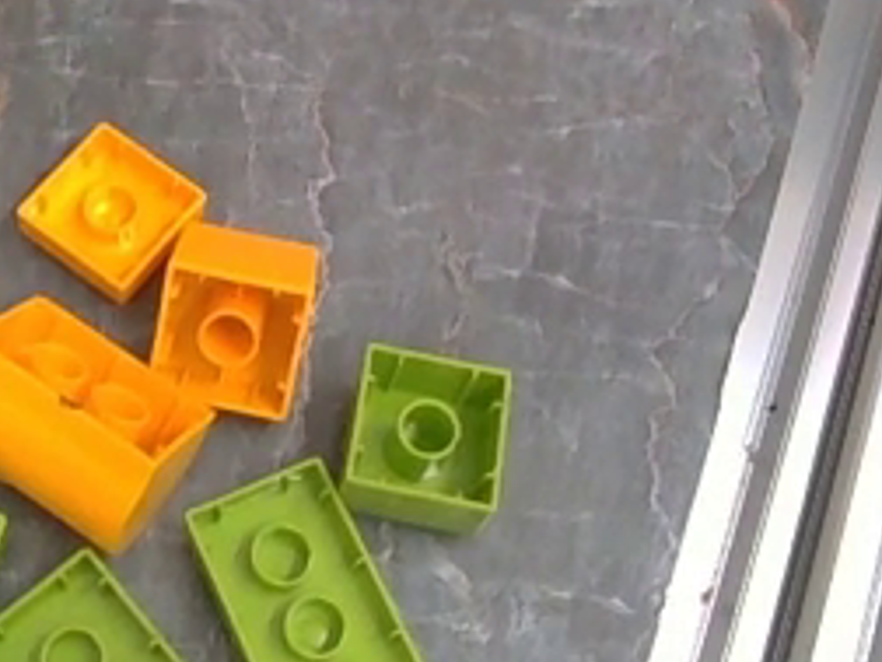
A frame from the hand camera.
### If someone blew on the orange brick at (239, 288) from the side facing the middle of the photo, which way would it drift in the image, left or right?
Left

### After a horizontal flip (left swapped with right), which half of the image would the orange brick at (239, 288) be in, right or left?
Right

